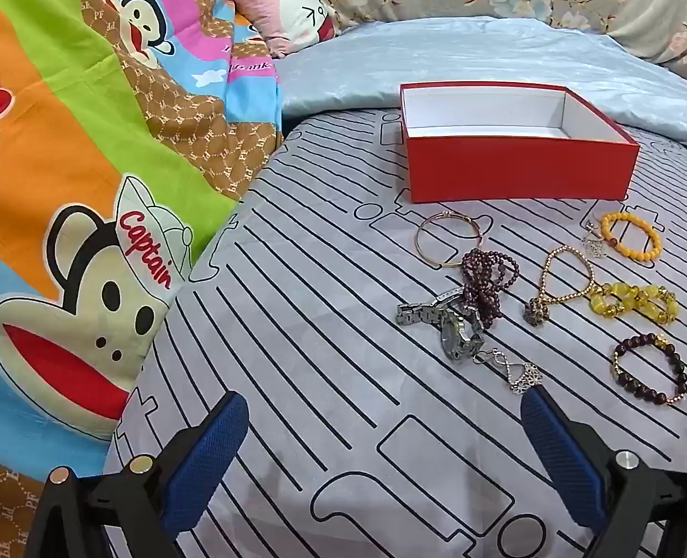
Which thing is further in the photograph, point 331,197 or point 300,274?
point 331,197

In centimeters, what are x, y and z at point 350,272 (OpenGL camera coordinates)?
(0.5, 0.5, -25.7)

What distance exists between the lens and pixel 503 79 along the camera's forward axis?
0.439 meters

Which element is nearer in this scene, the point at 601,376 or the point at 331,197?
the point at 601,376

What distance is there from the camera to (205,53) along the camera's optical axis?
0.517m

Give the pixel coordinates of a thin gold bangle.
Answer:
(446, 239)

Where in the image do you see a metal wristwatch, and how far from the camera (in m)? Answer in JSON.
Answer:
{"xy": [451, 328], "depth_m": 0.200}

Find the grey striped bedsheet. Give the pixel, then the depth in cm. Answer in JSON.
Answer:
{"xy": [326, 486], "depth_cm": 15.7}

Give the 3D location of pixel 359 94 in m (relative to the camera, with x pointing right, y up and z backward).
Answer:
(0.017, 0.279, -0.463)

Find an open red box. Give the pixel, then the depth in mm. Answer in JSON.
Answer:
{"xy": [515, 167], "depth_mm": 257}

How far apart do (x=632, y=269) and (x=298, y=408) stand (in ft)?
0.894

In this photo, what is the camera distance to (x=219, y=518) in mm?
150

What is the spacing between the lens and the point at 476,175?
26.9cm

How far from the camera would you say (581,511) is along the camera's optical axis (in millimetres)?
53

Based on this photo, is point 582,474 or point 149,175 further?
point 149,175

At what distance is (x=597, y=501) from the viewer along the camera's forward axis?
0.048 m

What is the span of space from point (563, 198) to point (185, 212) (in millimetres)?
377

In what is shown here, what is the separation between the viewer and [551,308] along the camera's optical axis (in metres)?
0.201

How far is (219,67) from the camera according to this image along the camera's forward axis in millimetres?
497

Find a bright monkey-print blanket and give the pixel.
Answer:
[65, 153]

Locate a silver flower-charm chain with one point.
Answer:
(518,372)

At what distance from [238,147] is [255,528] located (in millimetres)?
489

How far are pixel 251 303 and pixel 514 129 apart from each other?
1.269ft
